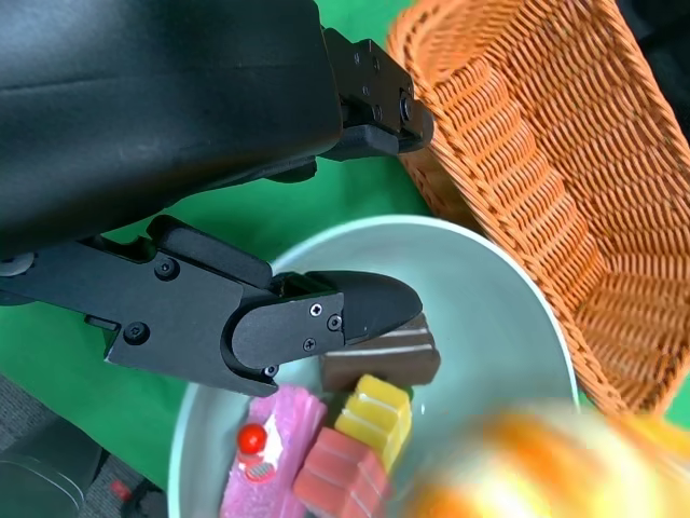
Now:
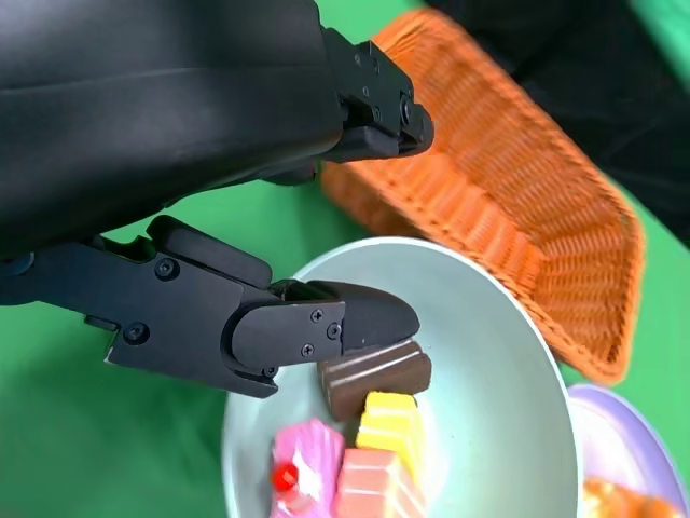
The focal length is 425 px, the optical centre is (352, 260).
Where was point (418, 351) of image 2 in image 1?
[429, 344]
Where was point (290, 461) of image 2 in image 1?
[262, 425]
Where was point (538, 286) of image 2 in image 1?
[589, 299]
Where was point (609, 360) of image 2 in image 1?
[641, 408]
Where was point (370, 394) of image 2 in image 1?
[364, 377]
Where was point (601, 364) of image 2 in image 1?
[630, 412]
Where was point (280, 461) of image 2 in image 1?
[253, 421]
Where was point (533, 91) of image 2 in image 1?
[662, 65]
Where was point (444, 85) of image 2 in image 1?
[557, 41]
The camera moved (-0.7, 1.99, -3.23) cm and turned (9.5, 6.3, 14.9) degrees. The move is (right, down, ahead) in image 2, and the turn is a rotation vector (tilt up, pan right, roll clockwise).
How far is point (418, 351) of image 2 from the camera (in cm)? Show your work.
Same point in image 1: (429, 344)
Lens distortion: small
Corrected for the turn = (429, 344) rotated by (-9.5, -6.3, -14.9) degrees = (413, 400)
Parallax in y = 400 − 351 = 49 px
Pixels from centre = 400 − 260 = 140 px
Depth = (focal length × move down − pixels from centre × move ahead) / parallax = (425 × 1.99 − 140 × (-3.23)) / 49 = (845.75 − (-452.2)) / 49 = 1297.95 / 49 = 26.5 cm
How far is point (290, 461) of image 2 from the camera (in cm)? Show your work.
Same point in image 1: (262, 425)
Lens distortion: small
Corrected for the turn = (262, 425) rotated by (-9.5, -6.3, -14.9) degrees = (263, 544)
Parallax in y = 544 − 461 = 83 px
Pixels from centre = 544 − 260 = 284 px
Depth = (focal length × move down − pixels from centre × move ahead) / parallax = (425 × 1.99 − 284 × (-3.23)) / 83 = (845.75 − (-917.32)) / 83 = 1763.07 / 83 = 21.2 cm
